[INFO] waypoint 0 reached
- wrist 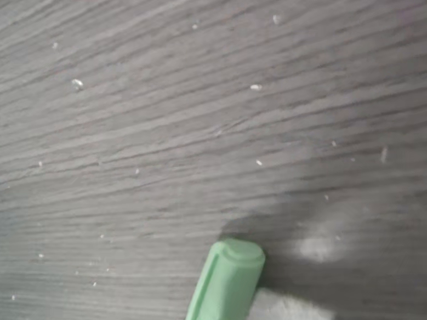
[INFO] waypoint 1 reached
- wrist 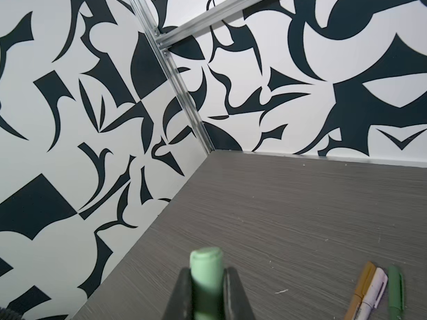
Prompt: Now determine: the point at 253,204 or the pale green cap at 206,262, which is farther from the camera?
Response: the point at 253,204

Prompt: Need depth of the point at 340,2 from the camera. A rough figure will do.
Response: 424 millimetres

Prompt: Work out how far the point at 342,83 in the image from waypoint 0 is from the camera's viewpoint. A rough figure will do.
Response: 84 millimetres

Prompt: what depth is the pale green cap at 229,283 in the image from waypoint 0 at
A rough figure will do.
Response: 107 millimetres

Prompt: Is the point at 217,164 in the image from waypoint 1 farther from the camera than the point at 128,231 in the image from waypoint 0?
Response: yep

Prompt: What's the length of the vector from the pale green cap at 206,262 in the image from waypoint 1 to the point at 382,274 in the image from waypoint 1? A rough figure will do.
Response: 397 millimetres

